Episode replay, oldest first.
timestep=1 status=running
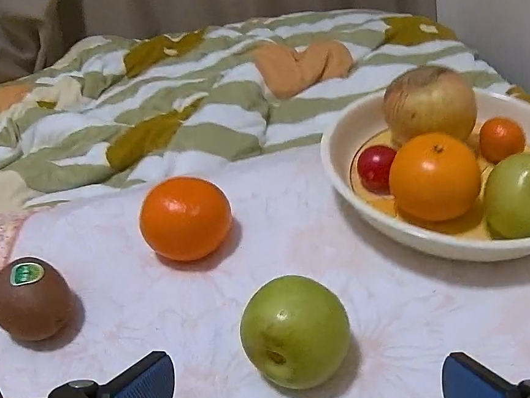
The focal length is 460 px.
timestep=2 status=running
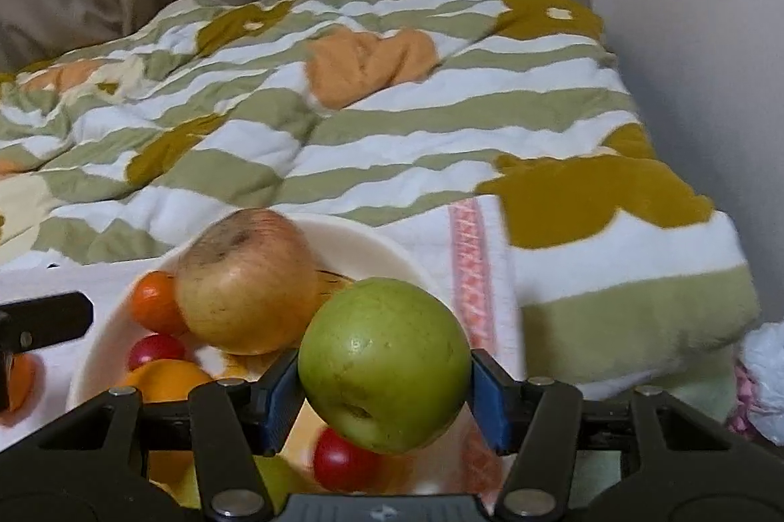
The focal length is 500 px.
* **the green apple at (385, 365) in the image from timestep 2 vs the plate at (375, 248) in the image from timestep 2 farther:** the plate
